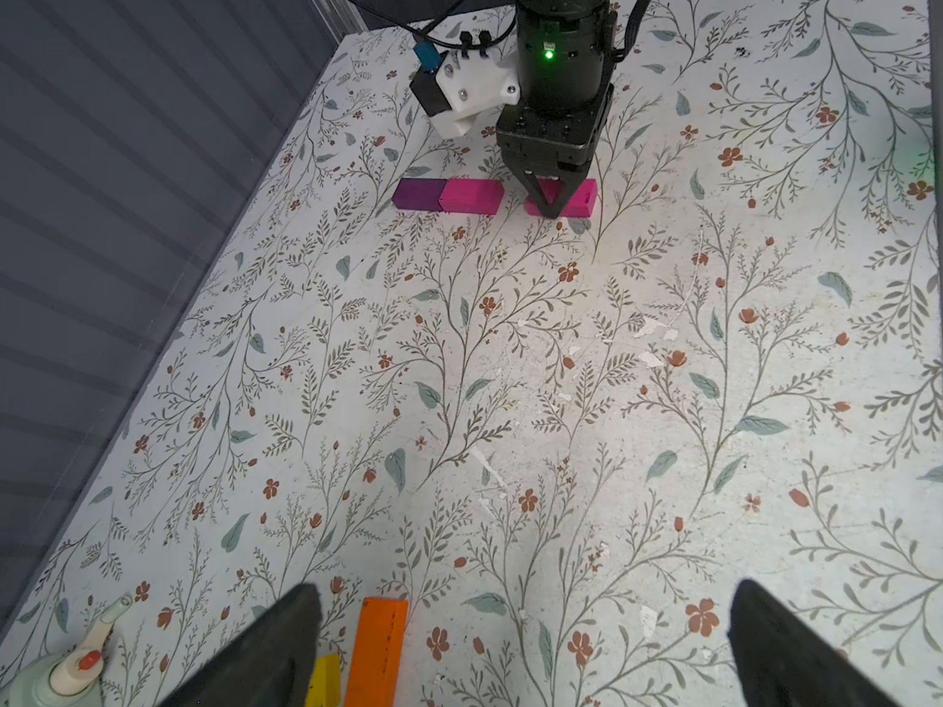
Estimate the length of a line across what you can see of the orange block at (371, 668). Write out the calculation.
Actual size ≈ 3.1 cm
Edges: (351, 665), (398, 673)
Apparent size = √((398 − 351)² + (673 − 665)²) = 48 px
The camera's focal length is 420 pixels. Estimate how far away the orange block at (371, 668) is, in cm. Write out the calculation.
Distance from the camera = focal length × actual size ÷ apparent size = 420 × 3.1 ÷ 48 = 27.1 cm
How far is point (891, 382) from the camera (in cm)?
25.4
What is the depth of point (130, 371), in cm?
48.2
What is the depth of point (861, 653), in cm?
21.3
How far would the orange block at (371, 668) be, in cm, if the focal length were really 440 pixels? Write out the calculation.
Distance from the camera = focal length × actual size ÷ apparent size = 440 × 3.1 ÷ 48 = 28.4 cm
